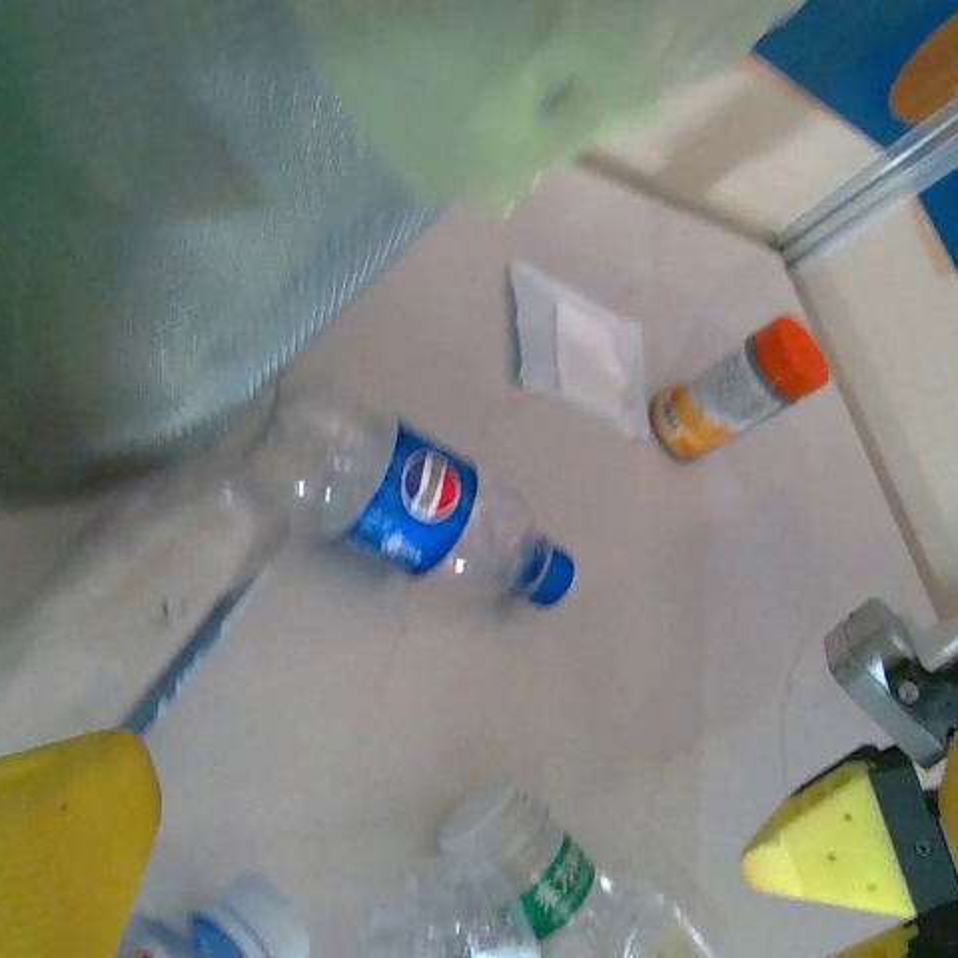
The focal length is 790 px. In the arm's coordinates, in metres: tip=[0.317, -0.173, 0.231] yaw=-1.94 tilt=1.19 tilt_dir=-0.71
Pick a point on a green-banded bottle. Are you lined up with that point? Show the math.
Green-banded bottle: at (533, 879)
Spot straight below the gripper: (85, 923)
Error right in the picture ≈ 0.134 m
Error up in the picture ≈ 0.020 m
Picture right, in the arm's axes = (cos(yaw), sin(yaw)) = (cos(-1.94), sin(-1.94)) = (-0.361, -0.933)
Picture up, in the arm's axes = (-sin(yaw), cos(yaw)) = (0.933, -0.361)
Move = error right · picture right + error up · picture up = 0.134 · (-0.361, -0.933) + 0.020 · (0.933, -0.361) = (-0.030, -0.132) m
Goal = tip + move = (0.317, -0.173) + (-0.030, -0.132) = (0.287, -0.305) m
Distance to move = √((-0.030)² + (-0.132)²) = 0.135 m
Lined up (within 0.02 m)? 0.135 ≥ 0.02, so no
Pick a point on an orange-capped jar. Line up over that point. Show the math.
Orange-capped jar: at (743, 390)
Spot straight below the gripper: (85, 923)
Error right in the picture ≈ 0.266 m
Error up in the picture ≈ 0.297 m
Picture right, in the arm's axes = (cos(yaw), sin(yaw)) = (cos(-1.94), sin(-1.94)) = (-0.361, -0.933)
Picture up, in the arm's axes = (-sin(yaw), cos(yaw)) = (0.933, -0.361)
Move = error right · picture right + error up · picture up = 0.266 · (-0.361, -0.933) + 0.297 · (0.933, -0.361) = (0.181, -0.355) m
Goal = tip + move = (0.317, -0.173) + (0.181, -0.355) = (0.498, -0.528) m
Distance to move = √(0.181² + (-0.355)²) = 0.398 m
Lined up to begin with (within 0.02 m)? 0.398 ≥ 0.02, so no
